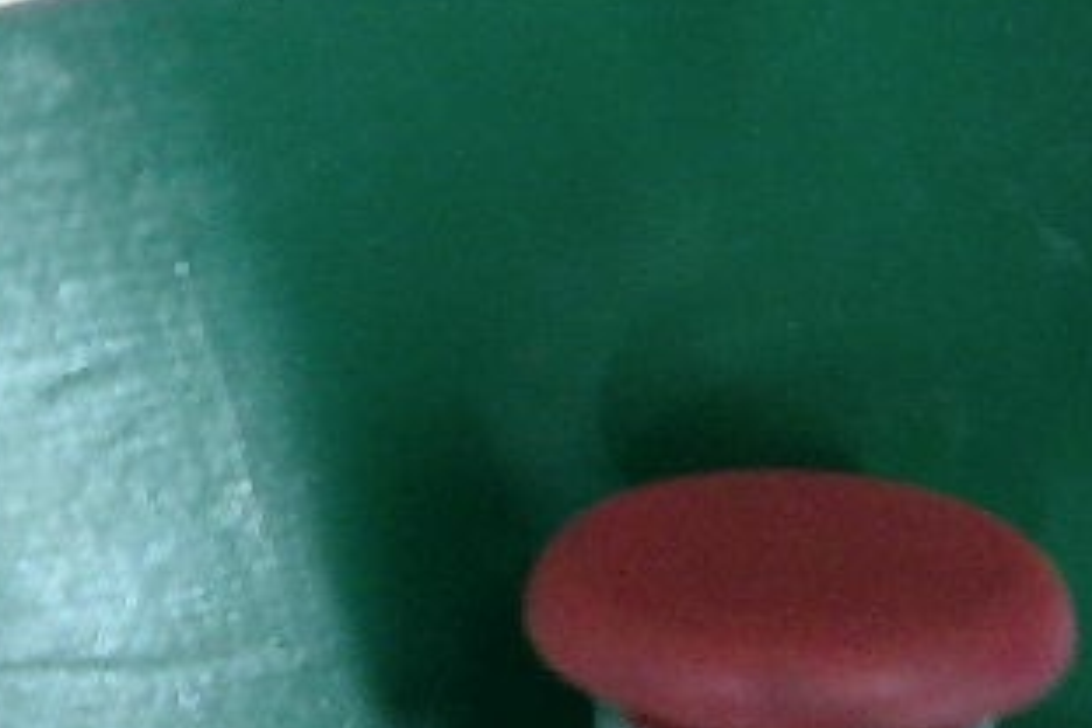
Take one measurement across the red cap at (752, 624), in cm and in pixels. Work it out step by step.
Actual span ≈ 4.0 cm
Endpoints: (530, 624), (1072, 624)
Span in pixels = 1072 − 530 = 542 px
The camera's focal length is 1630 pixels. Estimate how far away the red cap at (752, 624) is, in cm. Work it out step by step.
Distance from the camera = focal length × actual span ÷ span in pixels = 1630 × 4.0 ÷ 542 = 12.0 cm
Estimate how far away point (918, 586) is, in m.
0.119
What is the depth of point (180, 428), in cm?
13.1
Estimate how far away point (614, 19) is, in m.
0.122
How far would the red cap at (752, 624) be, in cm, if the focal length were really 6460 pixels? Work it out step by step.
Distance from the camera = focal length × actual span ÷ span in pixels = 6460 × 4.0 ÷ 542 = 47.7 cm
